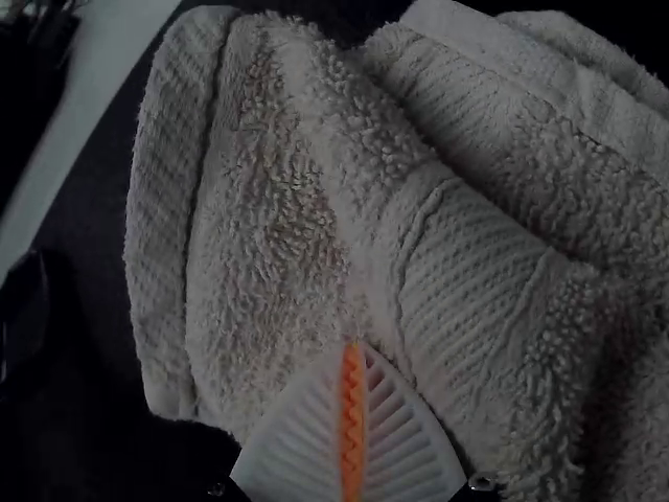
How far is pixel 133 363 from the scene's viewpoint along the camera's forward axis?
0.218 meters

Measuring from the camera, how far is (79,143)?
381 mm

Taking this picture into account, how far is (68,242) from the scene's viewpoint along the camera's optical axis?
0.326m

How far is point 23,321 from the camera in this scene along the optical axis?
0.364m

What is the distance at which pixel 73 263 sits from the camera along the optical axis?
30.7 cm

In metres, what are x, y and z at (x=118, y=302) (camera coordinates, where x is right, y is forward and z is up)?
(-0.101, 0.244, -0.019)

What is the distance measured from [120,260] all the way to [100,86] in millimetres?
214

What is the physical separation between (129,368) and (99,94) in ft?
0.858

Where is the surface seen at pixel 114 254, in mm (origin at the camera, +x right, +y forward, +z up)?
(-111, 263, 4)

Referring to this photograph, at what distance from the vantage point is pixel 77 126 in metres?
0.407

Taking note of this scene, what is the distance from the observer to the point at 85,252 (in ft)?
0.973

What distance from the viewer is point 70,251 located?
0.317 metres

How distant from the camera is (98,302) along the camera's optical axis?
0.260 metres

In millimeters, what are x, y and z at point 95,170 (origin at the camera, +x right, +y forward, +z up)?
(-155, 330, 57)
